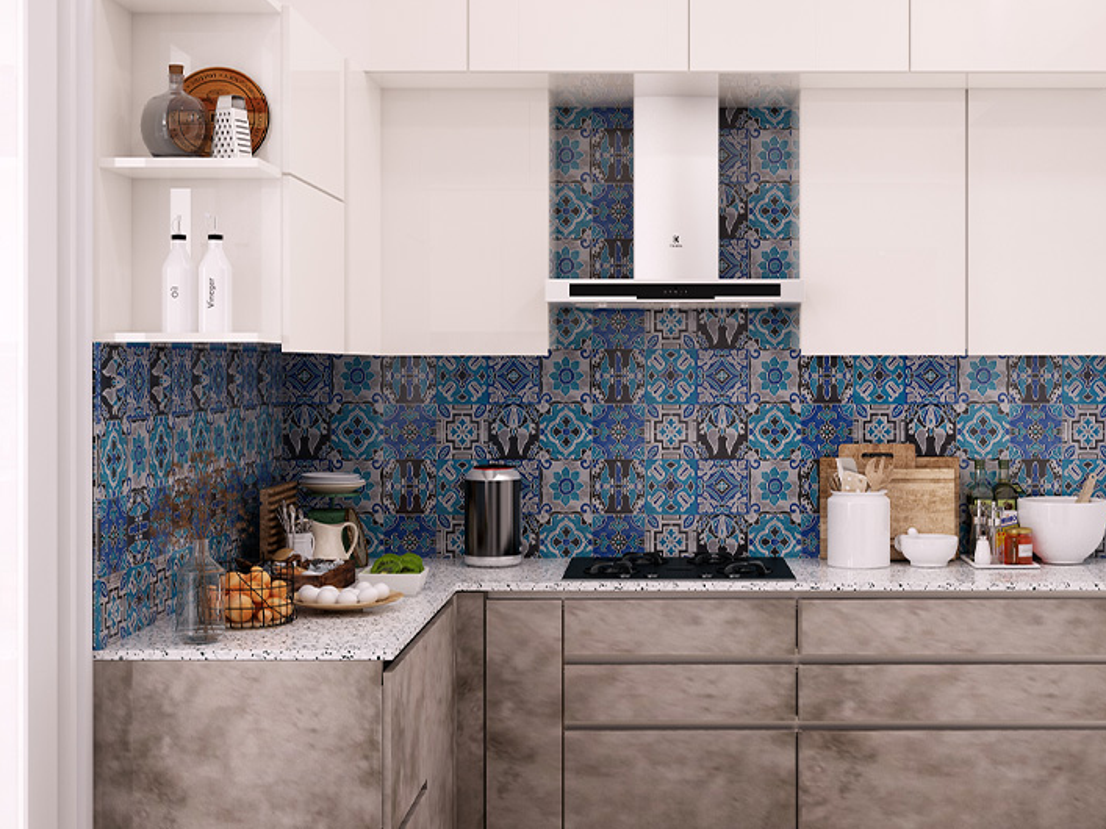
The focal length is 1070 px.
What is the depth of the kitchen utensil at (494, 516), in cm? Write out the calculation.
Endpoints: (494, 465), (495, 566)
Actual size ≈ 30.6 cm
Apparent size = √((495 - 494)² + (566 - 465)²) = 101 px
Distance = focal length × actual size / apparent size = 1070 × 30.6 / 101 = 324.2 cm
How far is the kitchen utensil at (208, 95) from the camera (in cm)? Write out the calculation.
Endpoints: (209, 67), (209, 155)
Actual size ≈ 19.8 cm
Apparent size = 155 - 67 = 88 px
Distance = focal length × actual size / apparent size = 1070 × 19.8 / 88 = 240.8 cm
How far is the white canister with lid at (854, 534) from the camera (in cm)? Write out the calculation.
Endpoints: (858, 492), (858, 568)
Actual size ≈ 23.0 cm
Apparent size = 568 - 492 = 76 px
Distance = focal length × actual size / apparent size = 1070 × 23.0 / 76 = 323.8 cm
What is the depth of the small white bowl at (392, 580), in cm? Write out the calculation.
Endpoints: (356, 579), (427, 578)
Actual size ≈ 18.9 cm
Apparent size = √((427 - 356)² + (579 - 578)²) = 71 px
Distance = focal length × actual size / apparent size = 1070 × 18.9 / 71 = 284.8 cm
